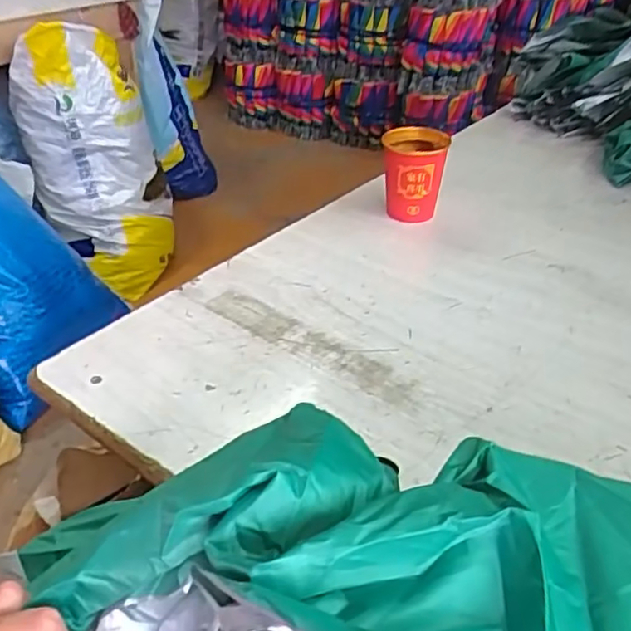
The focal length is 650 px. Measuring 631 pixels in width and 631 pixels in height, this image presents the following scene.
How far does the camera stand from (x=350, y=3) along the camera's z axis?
225.5cm

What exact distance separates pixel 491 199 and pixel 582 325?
245mm

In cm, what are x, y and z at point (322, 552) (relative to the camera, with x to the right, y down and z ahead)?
(0.3, 9.1, 25.0)

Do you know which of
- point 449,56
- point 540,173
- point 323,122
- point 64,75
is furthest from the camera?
point 323,122

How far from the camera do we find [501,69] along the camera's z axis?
100.96 inches

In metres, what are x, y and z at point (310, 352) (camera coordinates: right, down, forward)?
(-0.004, 0.030, 0.526)

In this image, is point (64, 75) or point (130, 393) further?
point (64, 75)

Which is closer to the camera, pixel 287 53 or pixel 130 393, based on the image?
pixel 130 393

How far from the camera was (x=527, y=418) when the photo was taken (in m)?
0.47

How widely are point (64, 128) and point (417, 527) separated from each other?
65.27 inches

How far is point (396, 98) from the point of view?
7.792ft

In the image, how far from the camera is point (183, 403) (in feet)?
1.57

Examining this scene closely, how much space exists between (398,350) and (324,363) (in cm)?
6.2

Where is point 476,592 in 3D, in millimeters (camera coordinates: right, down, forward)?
(64, 110, 259)

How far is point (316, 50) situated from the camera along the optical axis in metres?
2.43

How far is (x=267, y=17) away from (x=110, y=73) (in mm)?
869

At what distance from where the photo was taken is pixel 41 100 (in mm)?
1650

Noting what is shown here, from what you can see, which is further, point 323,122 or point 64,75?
point 323,122

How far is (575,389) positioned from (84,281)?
1.29 m

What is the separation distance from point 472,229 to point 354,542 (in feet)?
1.60

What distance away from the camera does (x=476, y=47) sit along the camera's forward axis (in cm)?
231.4

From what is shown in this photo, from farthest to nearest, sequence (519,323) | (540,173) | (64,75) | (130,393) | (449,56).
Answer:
1. (449,56)
2. (64,75)
3. (540,173)
4. (519,323)
5. (130,393)

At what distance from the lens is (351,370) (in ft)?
1.67
